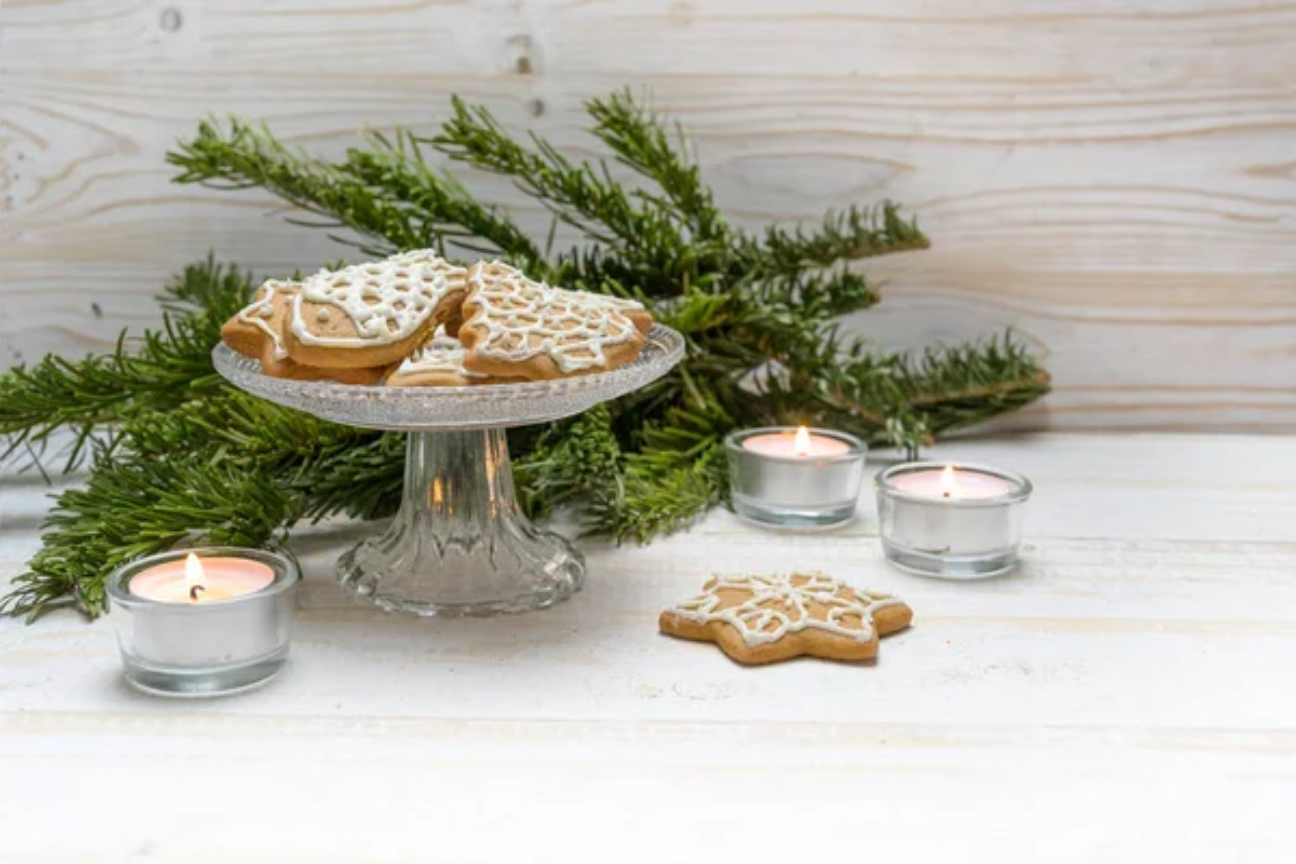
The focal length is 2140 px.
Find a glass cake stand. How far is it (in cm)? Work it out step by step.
Location: (459, 484)
Opposite edges: (234, 385), (683, 355)
Size in the image = √((683 − 234)² + (385 − 355)²) = 450 px
Real size ≈ 14.0 cm
Distance from the camera = focal length × real size / size in the image = 2140 × 14.0 / 450 = 66.6 cm
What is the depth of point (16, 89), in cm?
85.0
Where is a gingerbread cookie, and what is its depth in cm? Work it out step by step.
Location: (787, 618)
Opposite edges: (662, 616), (912, 618)
Size in the image = √((912 − 662)² + (618 − 616)²) = 250 px
Real size ≈ 7.3 cm
Distance from the camera = focal length × real size / size in the image = 2140 × 7.3 / 250 = 62.5 cm
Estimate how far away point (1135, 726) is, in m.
0.574
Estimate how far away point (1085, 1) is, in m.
0.847
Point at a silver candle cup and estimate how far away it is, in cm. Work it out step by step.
Location: (204, 629)
Opposite edges: (117, 642), (290, 616)
Size in the image = √((290 − 117)² + (642 − 616)²) = 175 px
Real size ≈ 4.8 cm
Distance from the camera = focal length × real size / size in the image = 2140 × 4.8 / 175 = 58.7 cm
